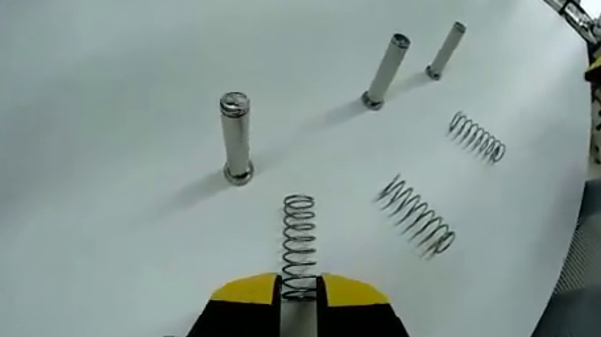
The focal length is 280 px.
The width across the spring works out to 0.7 in.
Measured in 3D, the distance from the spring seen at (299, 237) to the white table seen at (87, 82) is 8.0 in.
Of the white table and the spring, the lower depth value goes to the spring.
